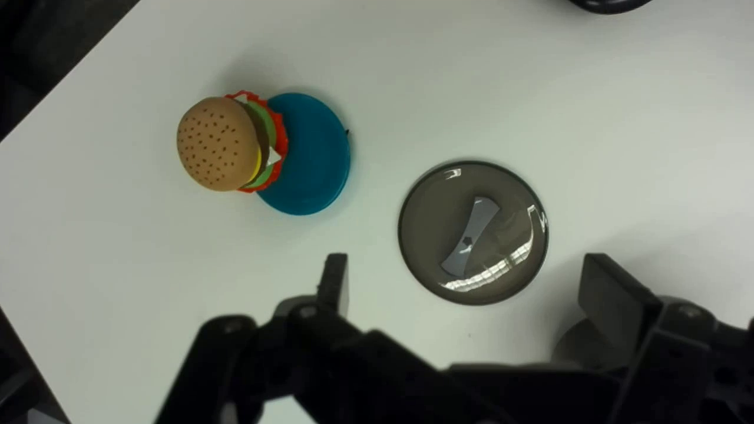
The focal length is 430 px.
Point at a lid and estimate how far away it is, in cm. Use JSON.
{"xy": [472, 221], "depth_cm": 33.3}
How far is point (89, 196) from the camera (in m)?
0.439
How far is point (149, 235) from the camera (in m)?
0.428
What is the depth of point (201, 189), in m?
0.400
